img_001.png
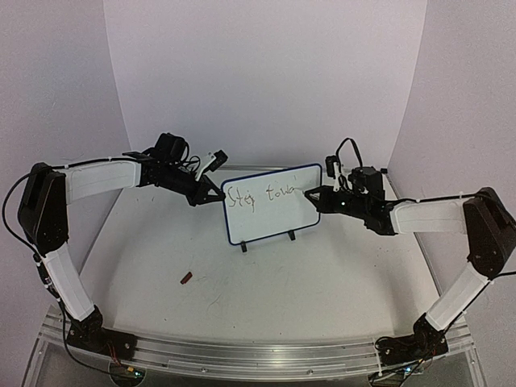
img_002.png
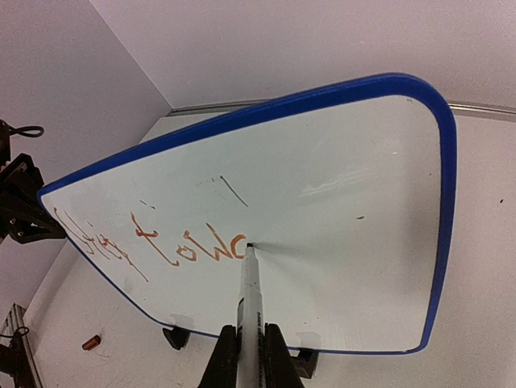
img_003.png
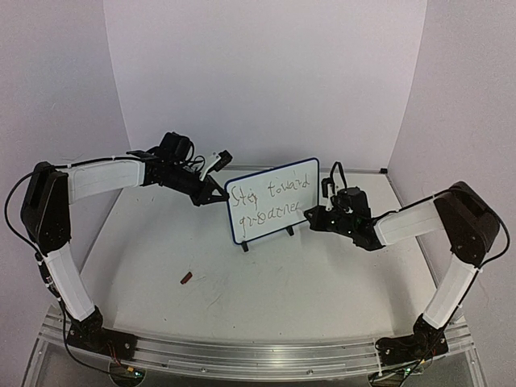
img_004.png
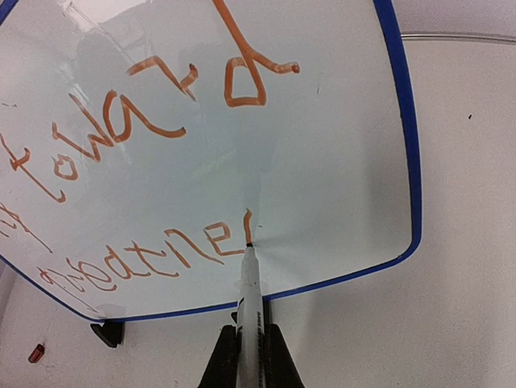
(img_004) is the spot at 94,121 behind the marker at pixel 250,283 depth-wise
no

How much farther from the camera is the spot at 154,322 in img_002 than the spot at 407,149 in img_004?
24 cm

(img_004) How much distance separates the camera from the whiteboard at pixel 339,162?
approx. 10 cm

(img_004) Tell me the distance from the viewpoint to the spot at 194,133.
approx. 10 cm

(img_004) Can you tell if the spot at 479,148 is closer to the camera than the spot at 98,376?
yes

